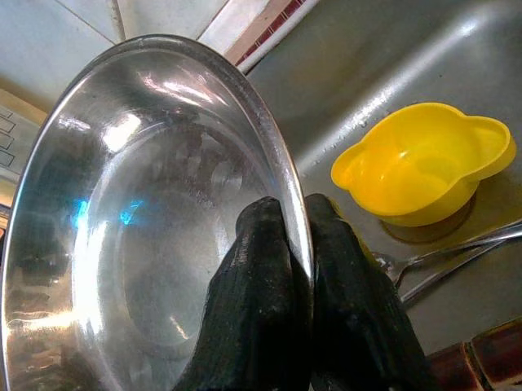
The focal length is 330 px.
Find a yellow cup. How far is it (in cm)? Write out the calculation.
Pixel: (419, 170)
Edge pixels: (387, 116), (464, 205)
Size in pixels = √((464 − 387)² + (205 − 116)²) = 118 px
Actual size ≈ 10.1 cm
Distance from the camera = focal length × actual size ÷ size in pixels = 330 × 10.1 ÷ 118 = 28.2 cm
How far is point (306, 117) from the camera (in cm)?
38.6
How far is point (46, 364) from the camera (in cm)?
16.5
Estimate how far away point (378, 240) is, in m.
0.312
